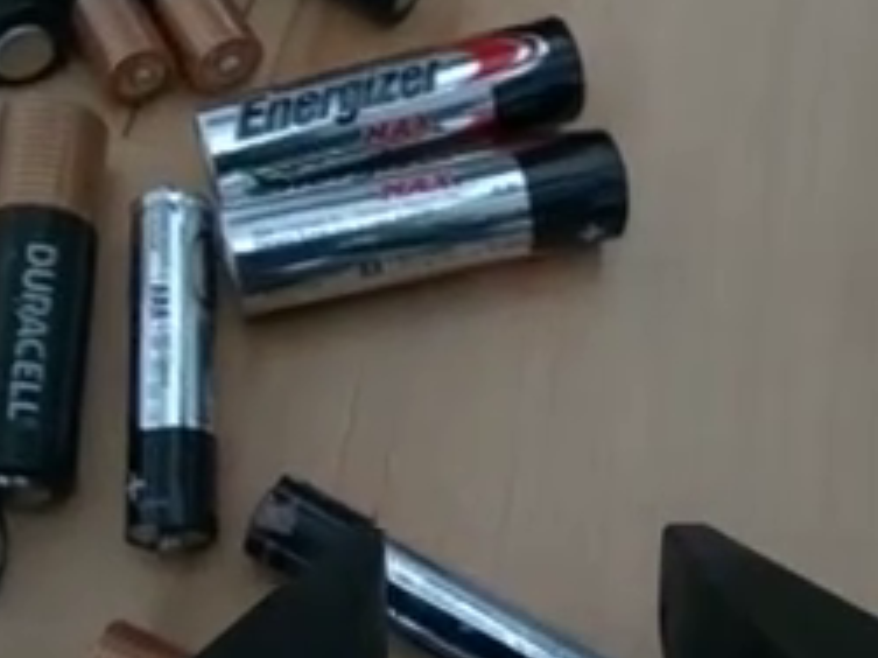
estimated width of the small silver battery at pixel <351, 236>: 1.3 cm
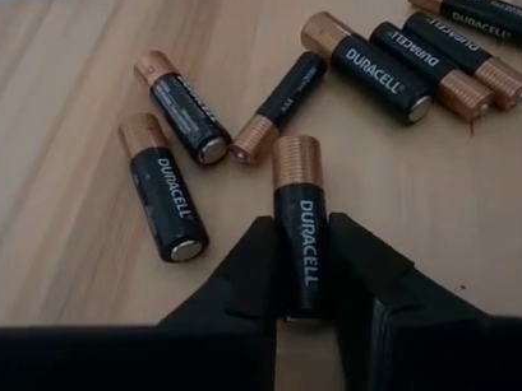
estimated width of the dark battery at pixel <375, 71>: 1.1 cm
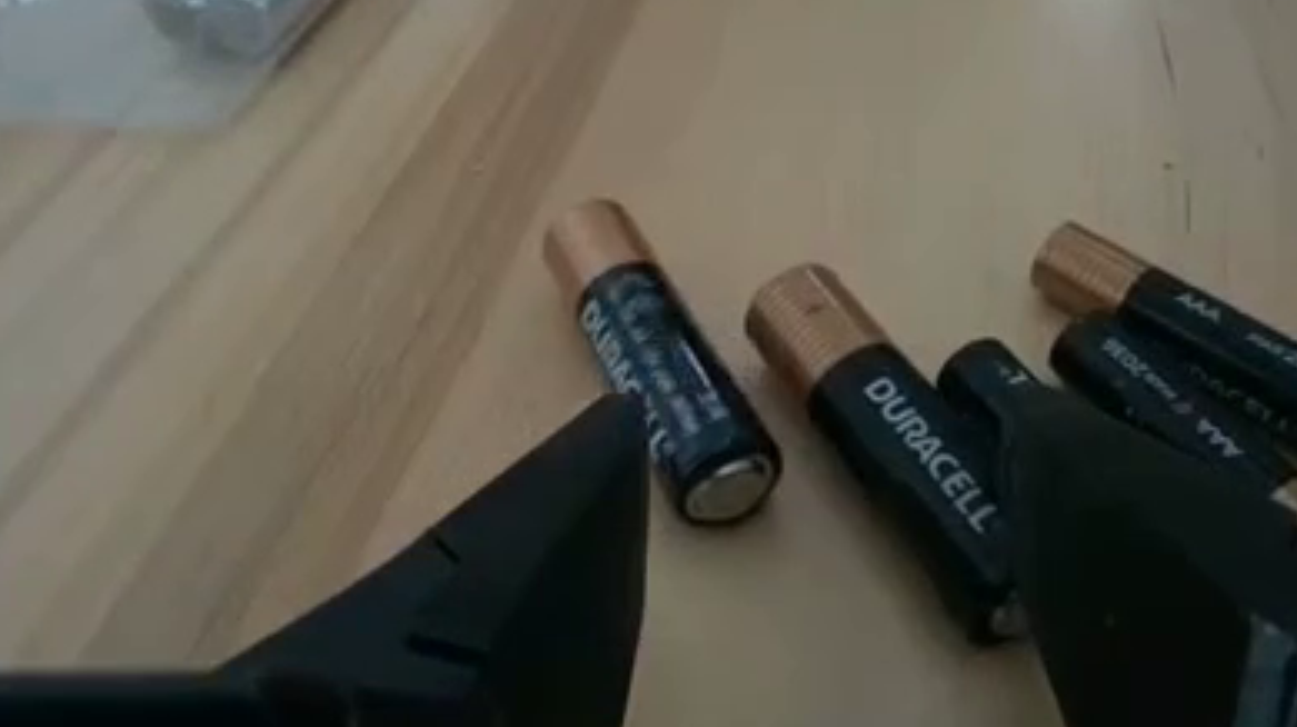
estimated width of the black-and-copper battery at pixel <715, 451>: 1.3 cm
